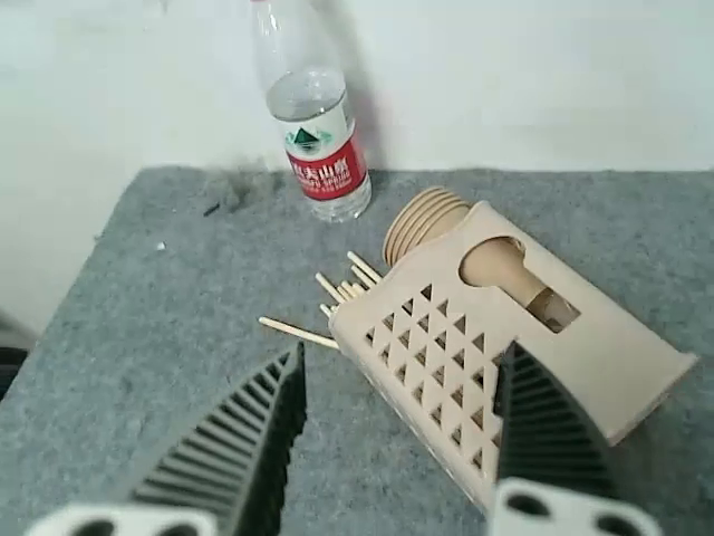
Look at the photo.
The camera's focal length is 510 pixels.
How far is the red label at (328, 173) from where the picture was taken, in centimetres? 42.2 cm.
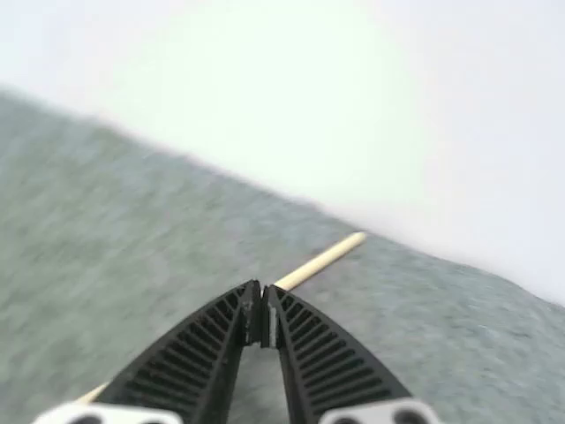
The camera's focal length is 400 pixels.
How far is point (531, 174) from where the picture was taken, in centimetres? 20.6 cm.
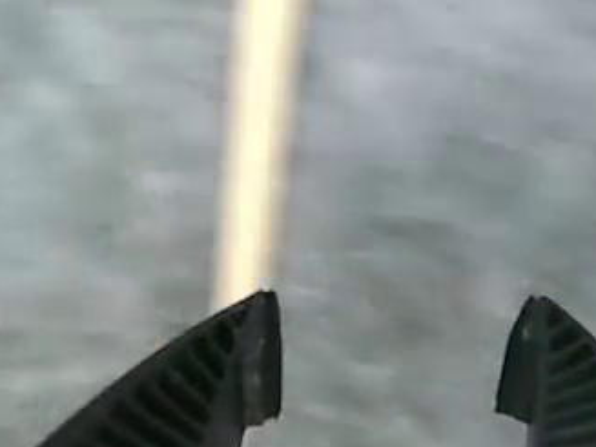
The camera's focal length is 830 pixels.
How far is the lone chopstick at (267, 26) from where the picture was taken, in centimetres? 13.3 cm.
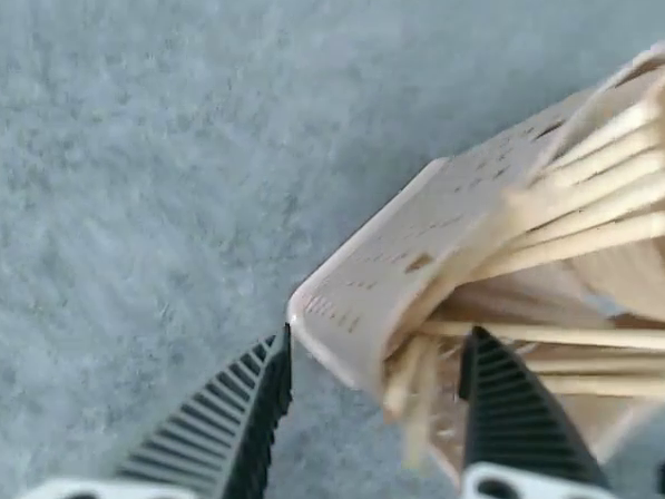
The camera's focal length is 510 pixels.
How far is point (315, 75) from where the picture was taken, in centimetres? 24.8 cm.
